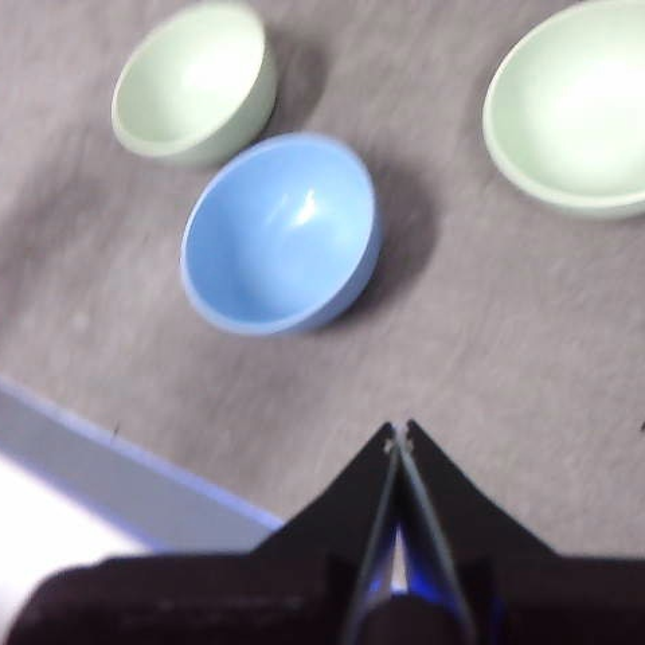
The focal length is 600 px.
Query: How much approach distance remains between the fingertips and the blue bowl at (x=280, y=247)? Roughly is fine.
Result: About 32 centimetres.
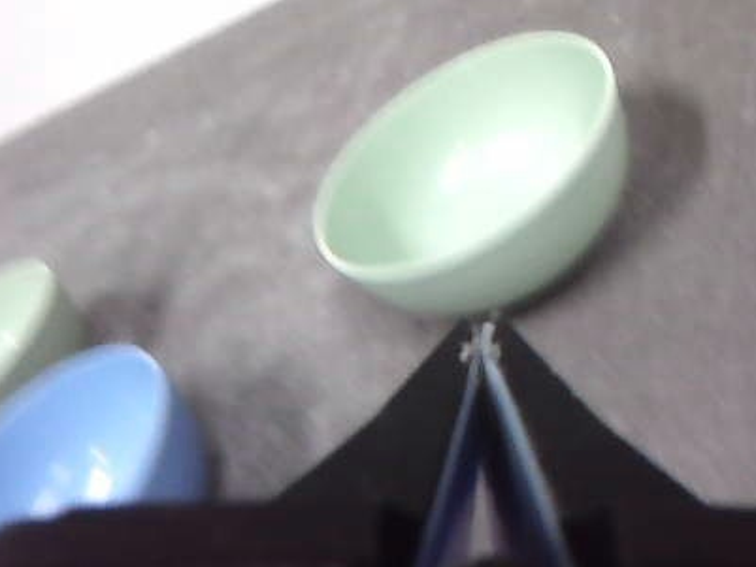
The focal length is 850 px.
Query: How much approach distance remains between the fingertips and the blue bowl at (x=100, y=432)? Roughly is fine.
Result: About 20 centimetres.
